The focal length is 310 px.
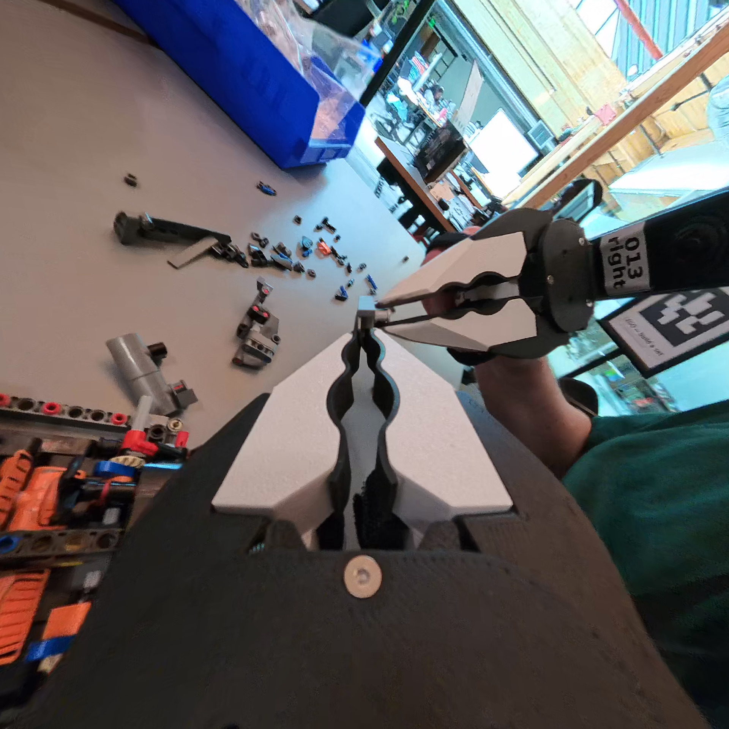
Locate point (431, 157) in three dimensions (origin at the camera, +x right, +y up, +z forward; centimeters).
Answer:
(37.8, 116.4, 171.6)

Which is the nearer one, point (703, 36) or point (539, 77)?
point (703, 36)

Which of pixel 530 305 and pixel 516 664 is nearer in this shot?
pixel 516 664

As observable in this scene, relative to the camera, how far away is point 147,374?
16.4 centimetres

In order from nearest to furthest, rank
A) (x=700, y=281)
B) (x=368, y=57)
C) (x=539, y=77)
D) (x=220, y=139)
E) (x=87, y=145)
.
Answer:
(x=700, y=281)
(x=87, y=145)
(x=220, y=139)
(x=368, y=57)
(x=539, y=77)

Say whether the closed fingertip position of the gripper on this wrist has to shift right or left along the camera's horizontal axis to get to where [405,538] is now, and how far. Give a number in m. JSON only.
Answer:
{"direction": "right", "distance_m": 0.027}

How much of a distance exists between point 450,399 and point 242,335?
0.597 feet

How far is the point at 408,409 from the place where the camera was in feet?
0.289

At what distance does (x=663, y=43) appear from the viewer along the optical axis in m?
3.550

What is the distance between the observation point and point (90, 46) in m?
0.295

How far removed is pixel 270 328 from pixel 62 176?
0.164m

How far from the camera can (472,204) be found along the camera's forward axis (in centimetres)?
248.2

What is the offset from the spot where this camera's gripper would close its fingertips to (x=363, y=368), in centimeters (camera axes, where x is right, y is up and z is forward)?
(-0.1, -2.0, 16.1)

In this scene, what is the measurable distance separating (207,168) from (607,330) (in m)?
1.107

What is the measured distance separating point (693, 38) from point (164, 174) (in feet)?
17.516

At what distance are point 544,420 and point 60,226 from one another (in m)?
0.427

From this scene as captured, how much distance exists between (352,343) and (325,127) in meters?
0.512

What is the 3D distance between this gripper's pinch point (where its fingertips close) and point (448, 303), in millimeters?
87

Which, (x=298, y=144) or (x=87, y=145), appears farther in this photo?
(x=298, y=144)

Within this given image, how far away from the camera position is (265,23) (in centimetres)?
34.8

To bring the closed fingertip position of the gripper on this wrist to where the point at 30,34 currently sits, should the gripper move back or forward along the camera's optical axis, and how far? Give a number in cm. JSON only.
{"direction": "forward", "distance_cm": 10.1}

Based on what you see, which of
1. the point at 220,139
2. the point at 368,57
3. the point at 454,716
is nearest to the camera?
the point at 454,716

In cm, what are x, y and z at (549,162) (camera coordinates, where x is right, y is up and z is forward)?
(275.4, 300.2, 455.0)

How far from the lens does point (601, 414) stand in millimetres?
3871

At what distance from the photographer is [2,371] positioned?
0.136 meters

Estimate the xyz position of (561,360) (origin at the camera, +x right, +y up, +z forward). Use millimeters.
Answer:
(2675, 49, 4156)

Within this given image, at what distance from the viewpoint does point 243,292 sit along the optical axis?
10.15 inches
